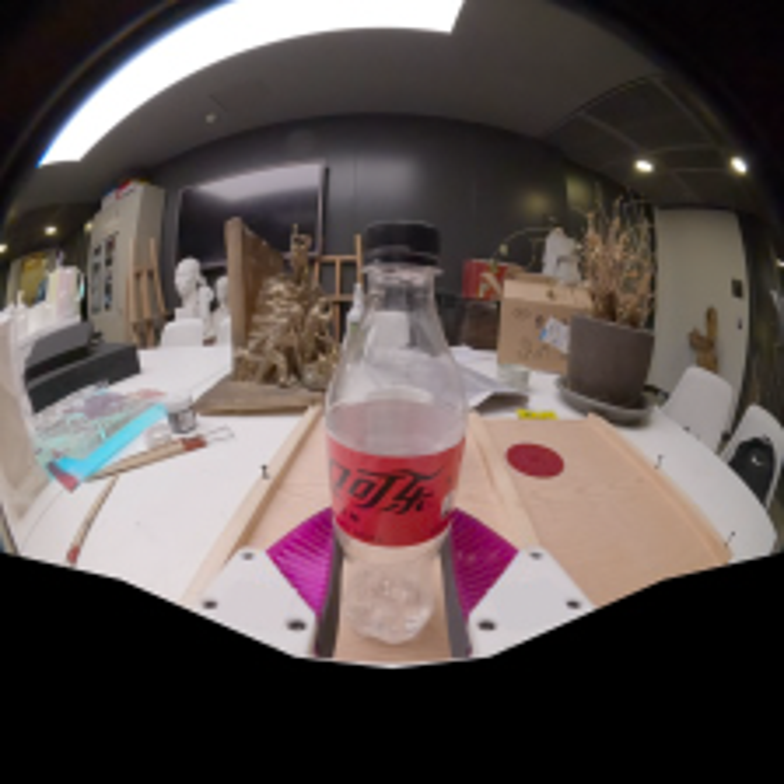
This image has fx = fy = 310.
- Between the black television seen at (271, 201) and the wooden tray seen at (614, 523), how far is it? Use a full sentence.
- In the real scene, the wooden tray seen at (614, 523) and the black television seen at (271, 201) are separated by 2811 mm, point to point.
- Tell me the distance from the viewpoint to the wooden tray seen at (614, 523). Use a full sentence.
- From where the picture was taken, the wooden tray seen at (614, 523) is about 256 mm away.
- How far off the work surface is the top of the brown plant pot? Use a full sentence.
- Measured up from the work surface, the highest point of the brown plant pot is at 187 mm.
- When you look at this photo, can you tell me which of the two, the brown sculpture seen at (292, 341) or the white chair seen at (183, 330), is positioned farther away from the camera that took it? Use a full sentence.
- Given the brown sculpture seen at (292, 341) and the white chair seen at (183, 330), the farther one from the lens is the white chair.
